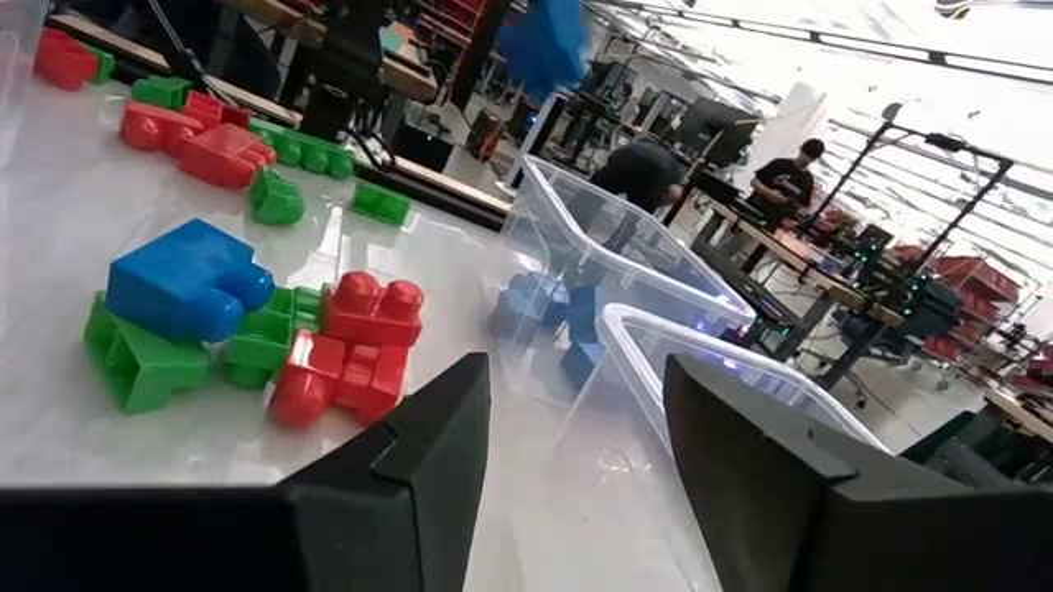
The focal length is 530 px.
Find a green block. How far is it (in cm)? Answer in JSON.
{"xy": [152, 367], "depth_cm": 25.8}
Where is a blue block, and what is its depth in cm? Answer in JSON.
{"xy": [188, 285], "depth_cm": 27.1}
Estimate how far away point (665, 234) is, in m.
0.595
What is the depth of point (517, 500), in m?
0.349
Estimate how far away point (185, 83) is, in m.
0.597
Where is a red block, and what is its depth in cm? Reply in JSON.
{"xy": [371, 314], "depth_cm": 35.8}
